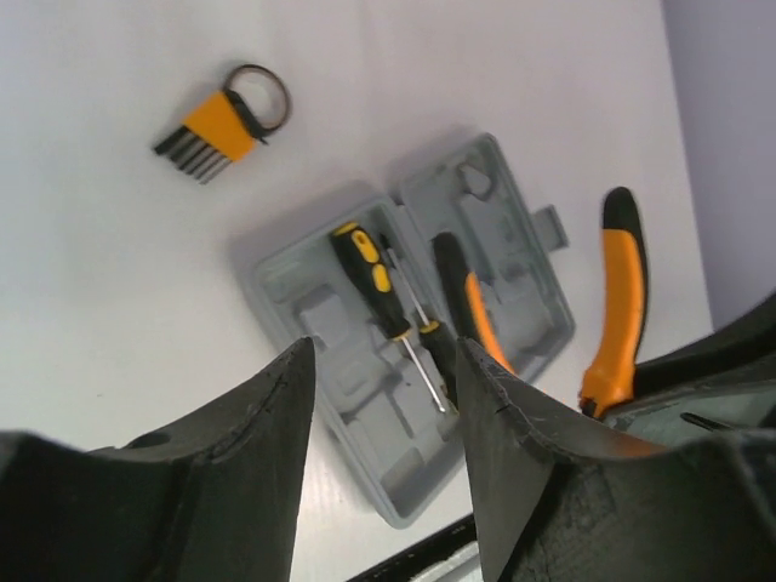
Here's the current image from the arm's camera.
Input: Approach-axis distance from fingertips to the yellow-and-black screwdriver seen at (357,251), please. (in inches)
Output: 5.2 inches
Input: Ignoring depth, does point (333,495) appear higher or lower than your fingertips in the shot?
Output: Lower
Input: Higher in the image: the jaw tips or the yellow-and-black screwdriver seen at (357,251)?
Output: The yellow-and-black screwdriver seen at (357,251)
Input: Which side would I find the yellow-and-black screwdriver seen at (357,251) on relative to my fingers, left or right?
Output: Left
